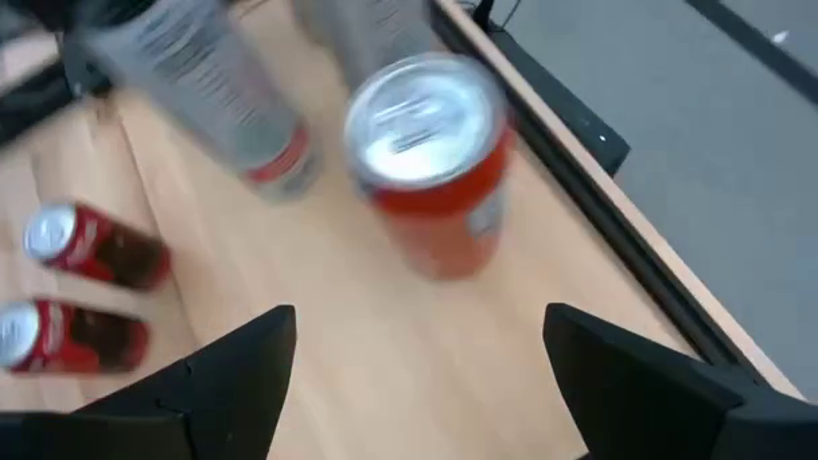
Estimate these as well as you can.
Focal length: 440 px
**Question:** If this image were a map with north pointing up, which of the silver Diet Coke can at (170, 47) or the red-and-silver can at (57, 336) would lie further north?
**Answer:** the silver Diet Coke can

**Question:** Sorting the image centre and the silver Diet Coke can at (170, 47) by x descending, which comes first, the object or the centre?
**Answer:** the centre

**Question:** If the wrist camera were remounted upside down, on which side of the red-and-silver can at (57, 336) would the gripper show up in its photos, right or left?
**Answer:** left

